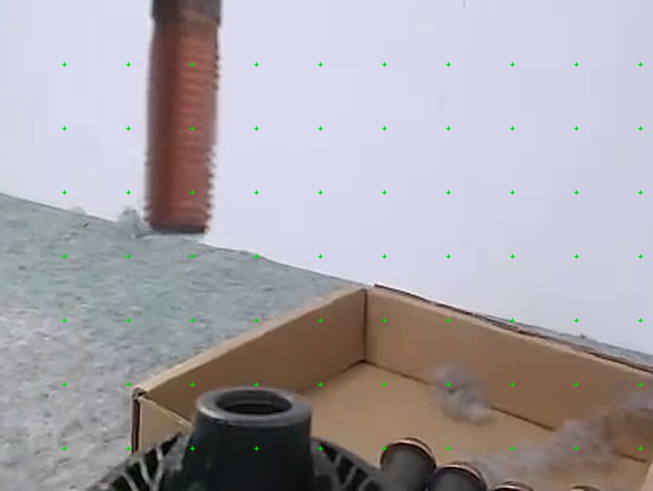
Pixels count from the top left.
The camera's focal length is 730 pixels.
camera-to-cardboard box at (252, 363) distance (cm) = 31
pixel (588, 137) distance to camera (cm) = 41
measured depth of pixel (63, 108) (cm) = 57
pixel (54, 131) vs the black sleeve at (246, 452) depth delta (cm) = 47
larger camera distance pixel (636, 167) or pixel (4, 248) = pixel (4, 248)
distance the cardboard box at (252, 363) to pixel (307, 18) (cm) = 24
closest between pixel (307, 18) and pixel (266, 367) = pixel (266, 367)
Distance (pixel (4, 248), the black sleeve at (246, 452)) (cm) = 44
